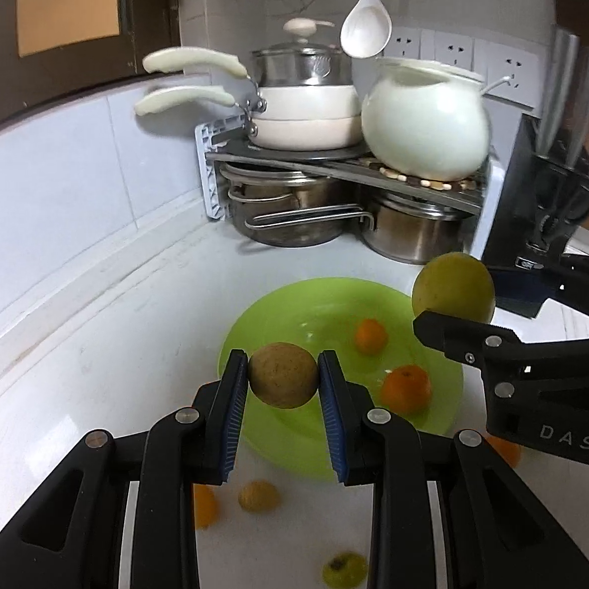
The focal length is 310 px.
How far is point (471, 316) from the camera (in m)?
0.128
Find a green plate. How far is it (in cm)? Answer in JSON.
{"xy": [317, 314], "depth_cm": 31.9}
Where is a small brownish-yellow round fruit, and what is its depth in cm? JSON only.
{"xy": [284, 375], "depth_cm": 10.6}
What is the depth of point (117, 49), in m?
0.303
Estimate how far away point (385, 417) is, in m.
0.073
